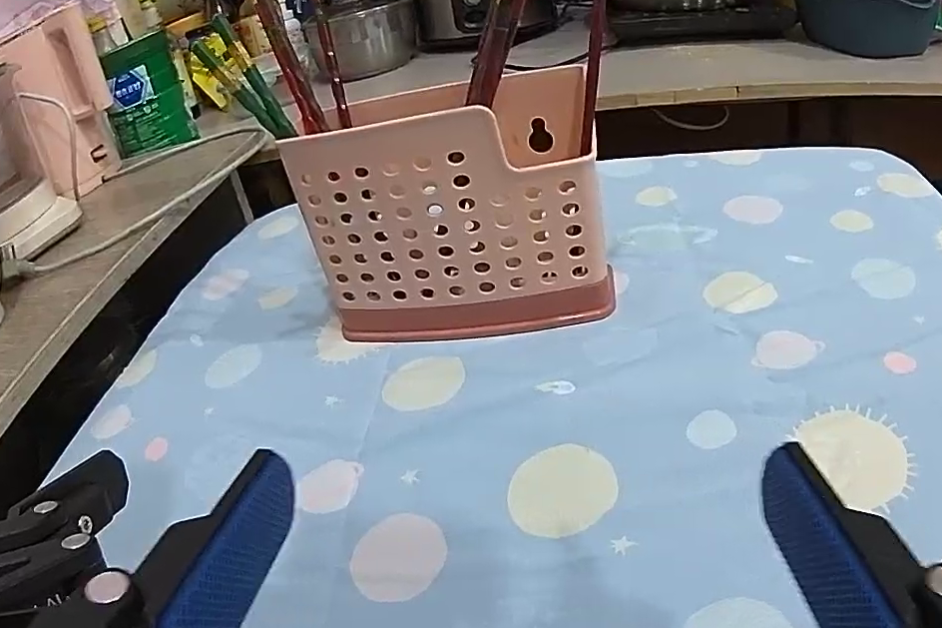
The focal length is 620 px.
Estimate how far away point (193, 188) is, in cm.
56.1
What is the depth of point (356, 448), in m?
0.323
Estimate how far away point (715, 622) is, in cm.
21.0
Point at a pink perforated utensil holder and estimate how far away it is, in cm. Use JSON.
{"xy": [451, 219], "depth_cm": 34.9}
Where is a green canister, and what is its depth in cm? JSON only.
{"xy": [146, 88], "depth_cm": 69.8}
